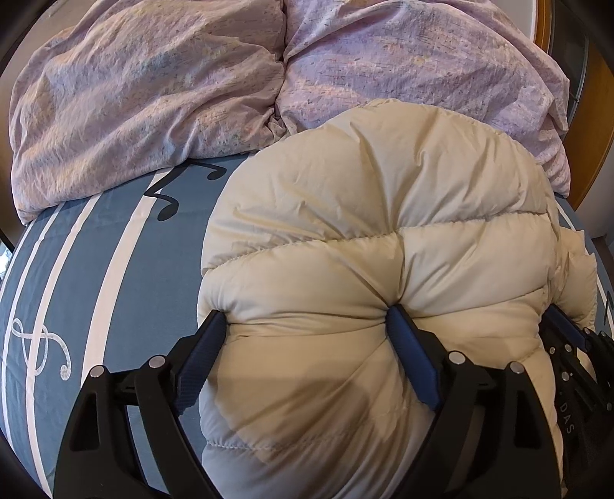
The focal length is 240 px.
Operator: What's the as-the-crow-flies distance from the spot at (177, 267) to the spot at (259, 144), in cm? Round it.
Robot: About 17 centimetres.
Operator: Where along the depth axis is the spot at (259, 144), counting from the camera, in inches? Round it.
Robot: About 10 inches.
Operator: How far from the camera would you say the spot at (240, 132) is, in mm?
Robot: About 232 millimetres.
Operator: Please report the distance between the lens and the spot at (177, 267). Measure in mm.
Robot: About 168 millimetres.
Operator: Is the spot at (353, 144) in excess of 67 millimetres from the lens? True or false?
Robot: True.
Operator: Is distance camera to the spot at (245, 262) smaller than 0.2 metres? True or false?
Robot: True.
